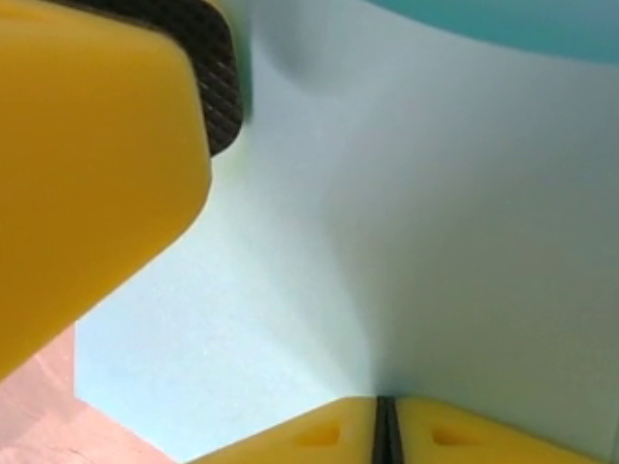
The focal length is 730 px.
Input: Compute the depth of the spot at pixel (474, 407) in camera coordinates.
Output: 85 mm
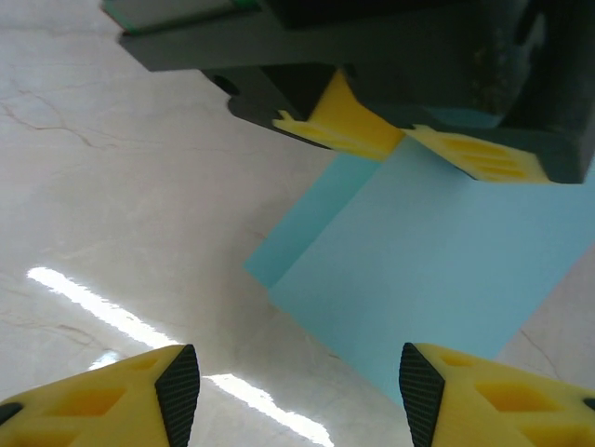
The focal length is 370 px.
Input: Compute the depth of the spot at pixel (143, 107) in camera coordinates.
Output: 132 mm
